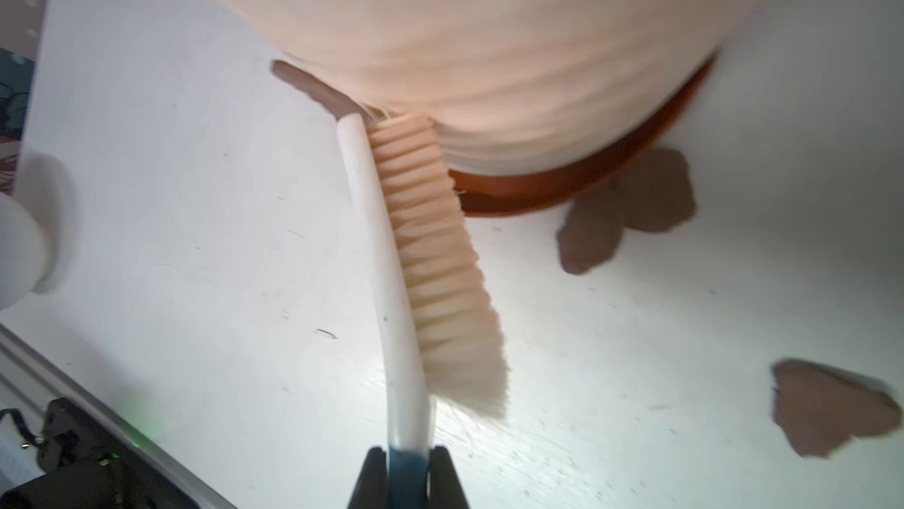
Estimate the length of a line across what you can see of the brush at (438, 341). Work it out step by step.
Actual span: about 2.9 cm
Opposite edges: (382, 348), (500, 335)
Span in pixels = sqrt((500 - 382)^2 + (348 - 335)^2) = 119 px
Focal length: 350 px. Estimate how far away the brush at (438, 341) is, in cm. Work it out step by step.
Distance from the camera = focal length * actual span / span in pixels = 350 * 2.9 / 119 = 8.5 cm
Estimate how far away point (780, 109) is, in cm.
17.1
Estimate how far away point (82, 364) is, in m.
0.342
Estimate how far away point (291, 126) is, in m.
0.260
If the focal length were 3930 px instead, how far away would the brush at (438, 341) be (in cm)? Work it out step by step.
Distance from the camera = focal length * actual span / span in pixels = 3930 * 2.9 / 119 = 95.8 cm
